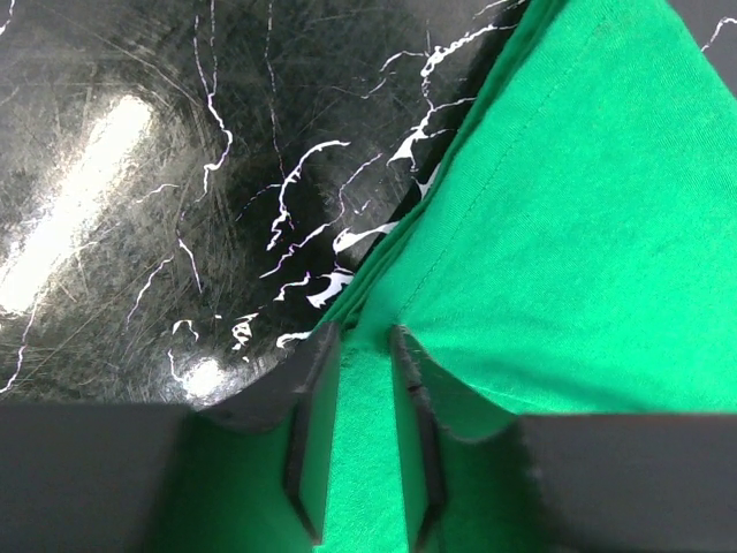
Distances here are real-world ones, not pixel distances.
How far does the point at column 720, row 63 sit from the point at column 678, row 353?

12.1 cm.

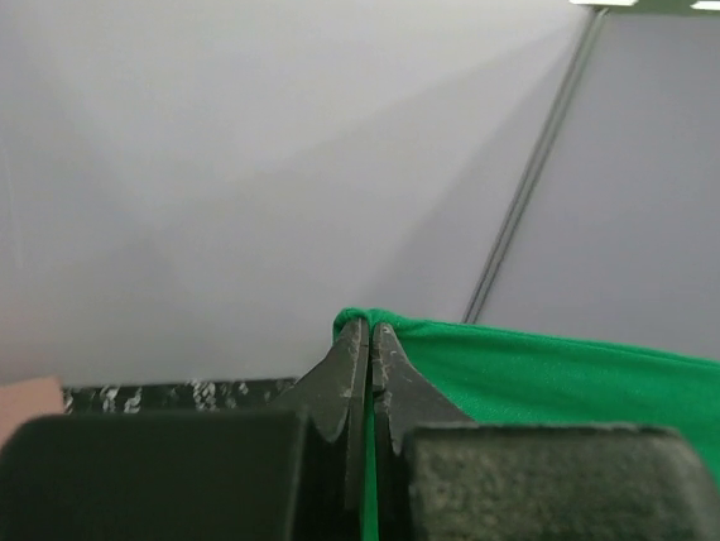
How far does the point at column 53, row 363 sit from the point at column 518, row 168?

102.1 cm.

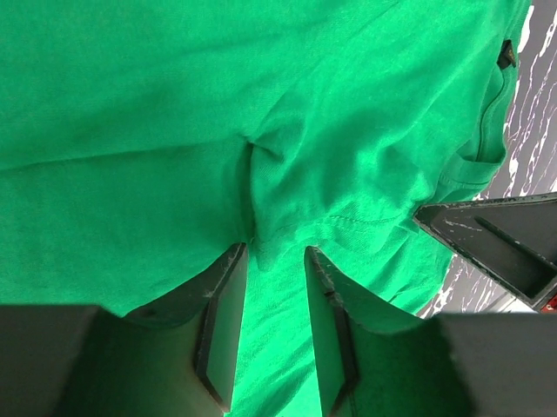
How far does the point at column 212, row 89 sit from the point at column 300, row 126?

4.2 cm.

